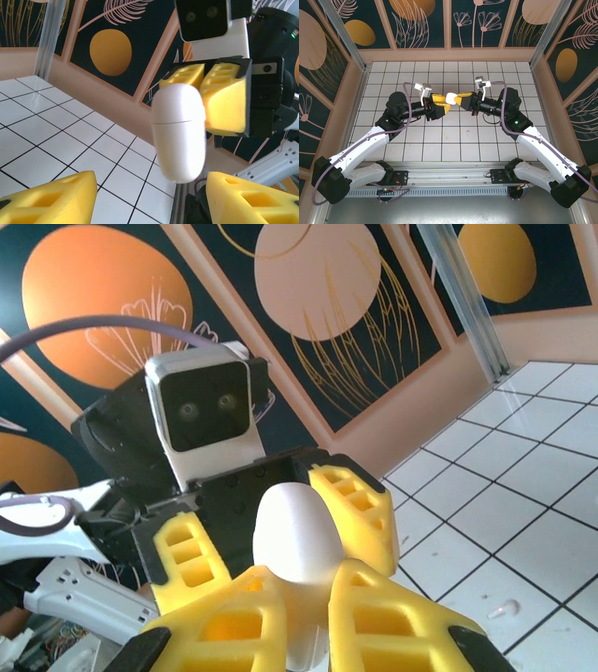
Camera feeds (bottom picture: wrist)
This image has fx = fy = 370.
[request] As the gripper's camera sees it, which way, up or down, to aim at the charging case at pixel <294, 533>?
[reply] up
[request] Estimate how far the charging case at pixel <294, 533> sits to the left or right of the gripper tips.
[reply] 0.3 cm to the left
